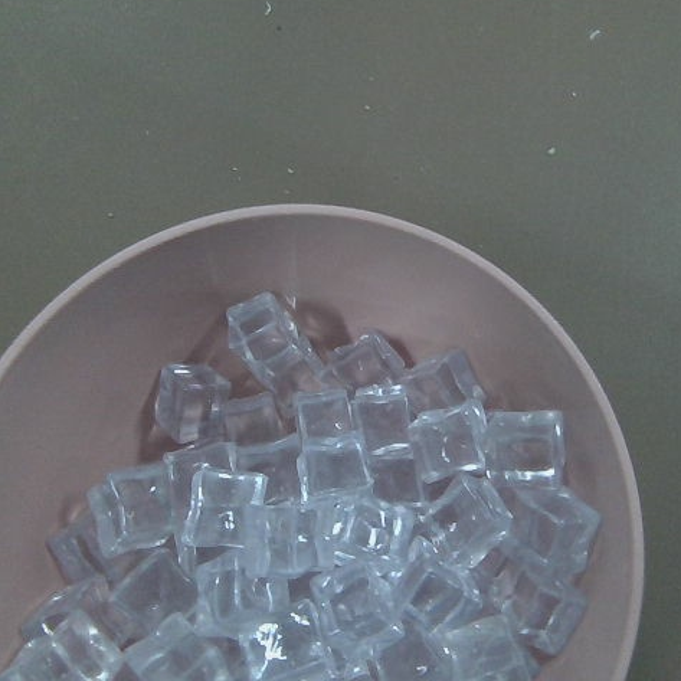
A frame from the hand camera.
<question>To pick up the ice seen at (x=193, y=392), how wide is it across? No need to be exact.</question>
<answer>2 centimetres.</answer>
